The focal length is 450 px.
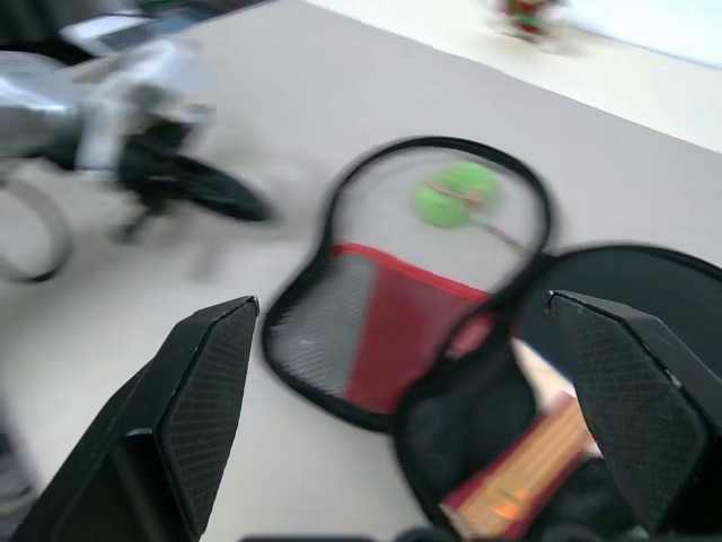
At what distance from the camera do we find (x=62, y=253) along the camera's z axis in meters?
0.356

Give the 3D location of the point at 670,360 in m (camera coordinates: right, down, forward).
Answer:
(0.050, 0.015, 0.069)

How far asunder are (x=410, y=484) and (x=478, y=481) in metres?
0.037

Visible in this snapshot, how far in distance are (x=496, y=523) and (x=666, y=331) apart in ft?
0.602

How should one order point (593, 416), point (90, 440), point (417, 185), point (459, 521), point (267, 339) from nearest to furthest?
point (90, 440) → point (593, 416) → point (459, 521) → point (267, 339) → point (417, 185)

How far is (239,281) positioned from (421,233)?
0.499 ft

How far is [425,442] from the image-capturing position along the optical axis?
9.90 inches

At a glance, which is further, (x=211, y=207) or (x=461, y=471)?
(x=211, y=207)

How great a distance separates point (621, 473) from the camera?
0.077 m

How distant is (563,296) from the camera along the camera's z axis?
0.101 meters

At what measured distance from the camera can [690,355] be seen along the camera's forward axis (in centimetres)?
7.1

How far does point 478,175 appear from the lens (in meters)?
0.408

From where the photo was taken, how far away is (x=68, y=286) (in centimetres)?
33.8

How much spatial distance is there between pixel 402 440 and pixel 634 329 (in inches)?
7.78

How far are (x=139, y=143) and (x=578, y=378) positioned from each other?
1.038ft

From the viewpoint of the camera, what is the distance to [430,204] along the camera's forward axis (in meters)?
0.388

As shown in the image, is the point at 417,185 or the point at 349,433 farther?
the point at 417,185

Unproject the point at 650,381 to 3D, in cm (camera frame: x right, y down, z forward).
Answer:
(4.7, 1.8, 7.0)

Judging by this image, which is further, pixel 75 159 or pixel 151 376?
pixel 75 159

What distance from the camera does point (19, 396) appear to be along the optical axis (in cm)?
28.5

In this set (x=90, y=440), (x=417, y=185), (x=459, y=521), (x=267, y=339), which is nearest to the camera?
(x=90, y=440)

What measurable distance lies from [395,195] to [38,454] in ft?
1.039

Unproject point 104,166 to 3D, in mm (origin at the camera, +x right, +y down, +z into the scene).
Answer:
(-176, -71, 308)
